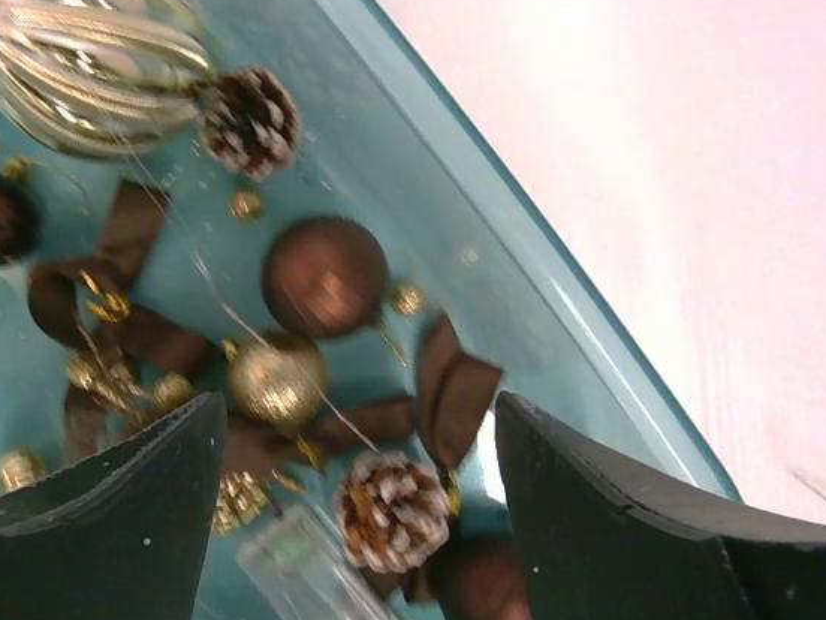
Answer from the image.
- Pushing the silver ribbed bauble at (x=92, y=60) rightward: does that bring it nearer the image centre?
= yes
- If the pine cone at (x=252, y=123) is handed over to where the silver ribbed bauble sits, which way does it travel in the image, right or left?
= left
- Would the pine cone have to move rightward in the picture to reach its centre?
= yes
